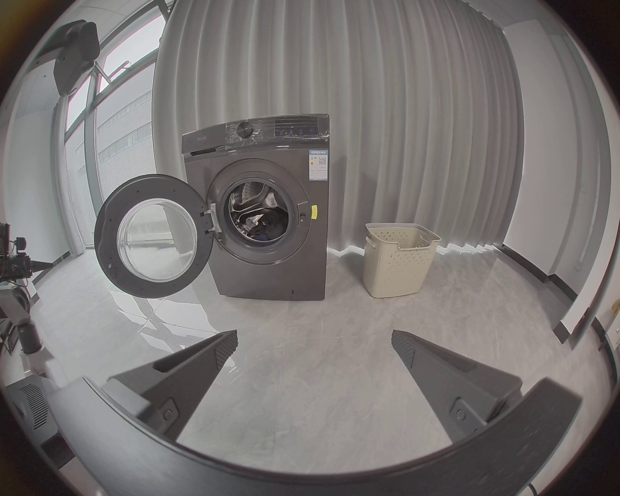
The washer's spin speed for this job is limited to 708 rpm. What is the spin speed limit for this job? 708 rpm
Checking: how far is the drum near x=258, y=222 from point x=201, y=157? 42.3 cm.
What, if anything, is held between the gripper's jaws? The gripper isn't holding anything; its jaws are open and empty.
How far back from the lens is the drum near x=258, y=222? 87.3 cm.
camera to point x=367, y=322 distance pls 73.2 cm.
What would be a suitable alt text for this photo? Fisheye view from a gripper facing an open front-loading washing machine and a laundry basket in front of long curtains.
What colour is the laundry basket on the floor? The laundry basket is cream or beige.
